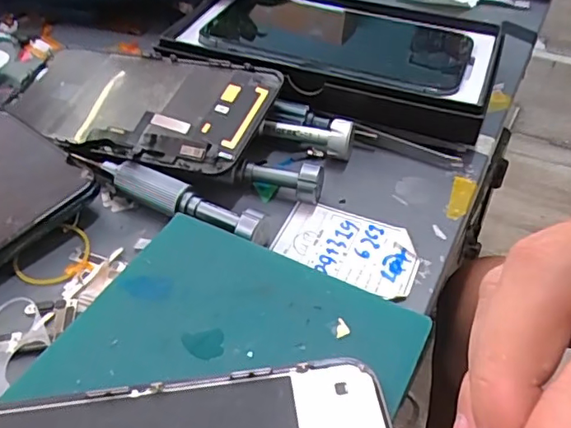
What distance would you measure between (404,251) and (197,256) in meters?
0.086

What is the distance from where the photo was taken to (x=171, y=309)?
19.4cm

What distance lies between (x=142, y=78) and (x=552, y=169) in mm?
1351

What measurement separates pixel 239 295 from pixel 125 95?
14.2cm

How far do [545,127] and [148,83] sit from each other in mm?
1478

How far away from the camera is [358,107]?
11.04 inches

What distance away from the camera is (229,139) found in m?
0.247

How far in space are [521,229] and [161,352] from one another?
125.0cm

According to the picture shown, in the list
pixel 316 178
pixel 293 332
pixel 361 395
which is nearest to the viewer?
pixel 361 395

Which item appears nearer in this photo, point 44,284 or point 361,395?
point 361,395

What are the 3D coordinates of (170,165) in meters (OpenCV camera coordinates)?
(-0.051, -0.021, 0.248)

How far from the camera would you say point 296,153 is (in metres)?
0.278

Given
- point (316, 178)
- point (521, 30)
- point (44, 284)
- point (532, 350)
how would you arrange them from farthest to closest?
point (521, 30) → point (316, 178) → point (44, 284) → point (532, 350)

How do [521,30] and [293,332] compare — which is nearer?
[293,332]

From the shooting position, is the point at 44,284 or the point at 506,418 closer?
the point at 506,418

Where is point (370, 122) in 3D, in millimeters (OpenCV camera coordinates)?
(43, -46, 281)

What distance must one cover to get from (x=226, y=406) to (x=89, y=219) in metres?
0.123

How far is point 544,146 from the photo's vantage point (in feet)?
4.868

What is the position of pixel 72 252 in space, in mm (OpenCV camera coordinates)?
(-89, 16, 233)

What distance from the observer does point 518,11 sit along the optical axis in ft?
1.293

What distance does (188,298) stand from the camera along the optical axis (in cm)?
19.7

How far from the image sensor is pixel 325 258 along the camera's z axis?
0.231 metres

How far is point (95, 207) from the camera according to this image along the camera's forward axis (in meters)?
0.254
